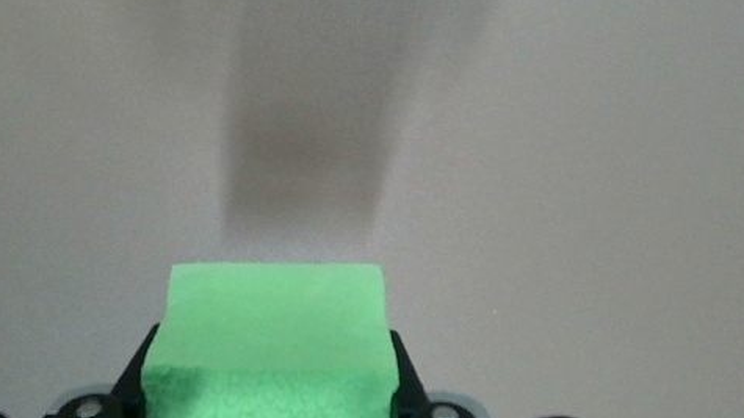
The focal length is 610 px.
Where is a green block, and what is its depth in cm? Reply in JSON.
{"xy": [270, 368], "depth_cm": 12.6}
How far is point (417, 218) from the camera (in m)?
0.261
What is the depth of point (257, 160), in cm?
25.5
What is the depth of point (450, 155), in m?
0.255
